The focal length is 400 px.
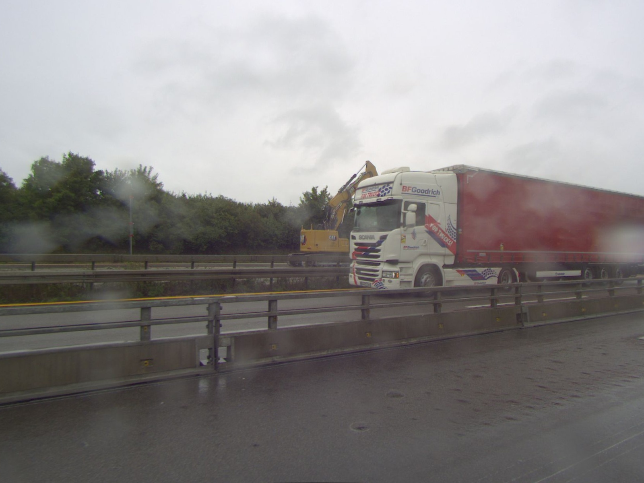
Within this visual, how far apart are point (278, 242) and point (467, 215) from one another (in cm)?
2968

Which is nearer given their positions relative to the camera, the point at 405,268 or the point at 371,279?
the point at 405,268

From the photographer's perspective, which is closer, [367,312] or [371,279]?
[367,312]

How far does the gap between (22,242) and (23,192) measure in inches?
143

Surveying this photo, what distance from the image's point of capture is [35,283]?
33.3 ft

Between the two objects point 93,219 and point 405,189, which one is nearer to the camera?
point 405,189

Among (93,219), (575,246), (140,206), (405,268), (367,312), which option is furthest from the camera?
(140,206)

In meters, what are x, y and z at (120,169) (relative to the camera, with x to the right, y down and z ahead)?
(-17.68, -6.03, 34.66)

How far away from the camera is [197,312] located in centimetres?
809

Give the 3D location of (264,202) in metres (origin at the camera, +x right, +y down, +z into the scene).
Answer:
(-6.44, -4.23, 44.43)

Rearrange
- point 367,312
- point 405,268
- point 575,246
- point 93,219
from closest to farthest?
point 367,312, point 405,268, point 575,246, point 93,219

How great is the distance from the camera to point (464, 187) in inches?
507

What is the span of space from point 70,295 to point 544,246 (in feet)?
51.3

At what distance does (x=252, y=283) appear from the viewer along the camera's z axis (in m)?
13.0

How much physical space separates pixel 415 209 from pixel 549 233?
21.6 ft

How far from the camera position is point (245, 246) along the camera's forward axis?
128 feet

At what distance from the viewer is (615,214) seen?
17737 mm

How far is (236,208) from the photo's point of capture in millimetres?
38807

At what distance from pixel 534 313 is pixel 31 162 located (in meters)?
35.4

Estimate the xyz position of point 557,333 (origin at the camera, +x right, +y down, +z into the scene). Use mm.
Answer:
(4671, 1761, 7884)

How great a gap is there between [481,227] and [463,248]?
1.07 metres

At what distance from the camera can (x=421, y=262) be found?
477 inches

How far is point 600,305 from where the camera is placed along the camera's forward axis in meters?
9.48
